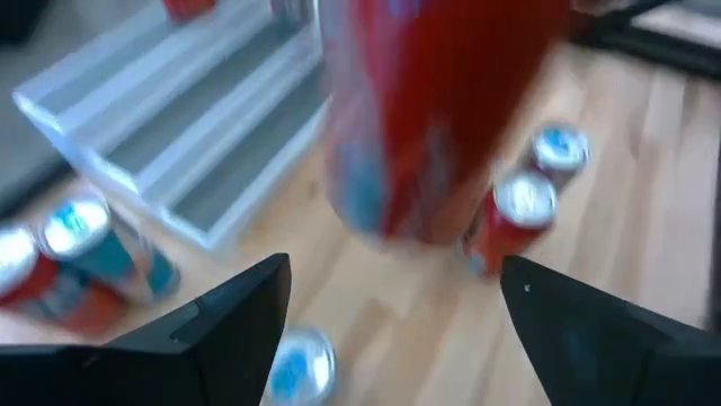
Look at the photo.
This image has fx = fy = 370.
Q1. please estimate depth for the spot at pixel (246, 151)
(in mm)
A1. 430

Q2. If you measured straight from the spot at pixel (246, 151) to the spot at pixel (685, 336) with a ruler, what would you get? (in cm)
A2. 42.5

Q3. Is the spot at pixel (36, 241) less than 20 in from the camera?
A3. yep

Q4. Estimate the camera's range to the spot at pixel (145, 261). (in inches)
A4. 13.1

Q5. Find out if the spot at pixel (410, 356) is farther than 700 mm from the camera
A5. nope

